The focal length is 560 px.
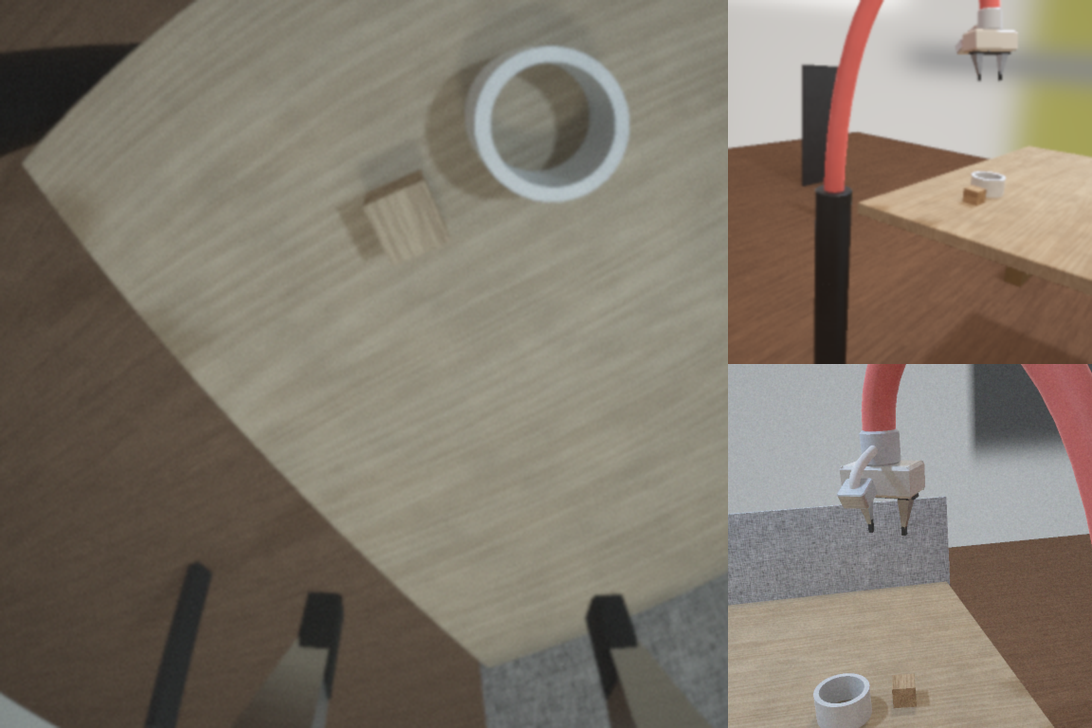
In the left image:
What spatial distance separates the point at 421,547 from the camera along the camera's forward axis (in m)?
0.539

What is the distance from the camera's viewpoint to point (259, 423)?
0.464 meters

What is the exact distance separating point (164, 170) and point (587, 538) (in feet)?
1.704

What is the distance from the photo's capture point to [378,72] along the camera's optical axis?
1.040 ft

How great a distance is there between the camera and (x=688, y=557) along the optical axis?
549 millimetres

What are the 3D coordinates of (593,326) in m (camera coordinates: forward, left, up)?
(0.402, -0.176, 0.030)

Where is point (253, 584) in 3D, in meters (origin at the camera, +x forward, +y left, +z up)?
(2.032, 0.442, -0.860)

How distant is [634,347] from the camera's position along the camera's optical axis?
409 mm

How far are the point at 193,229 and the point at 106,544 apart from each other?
6.552 ft

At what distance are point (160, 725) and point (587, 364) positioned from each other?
169.8 cm

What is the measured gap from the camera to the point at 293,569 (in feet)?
6.436

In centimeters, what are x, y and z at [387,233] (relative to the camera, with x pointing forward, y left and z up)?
(33.6, -1.4, 8.0)

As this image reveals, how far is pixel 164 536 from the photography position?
1908 millimetres

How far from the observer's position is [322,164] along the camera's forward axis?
0.351 meters

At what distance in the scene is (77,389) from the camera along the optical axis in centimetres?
157.4

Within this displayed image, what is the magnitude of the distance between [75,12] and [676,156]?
4.361ft
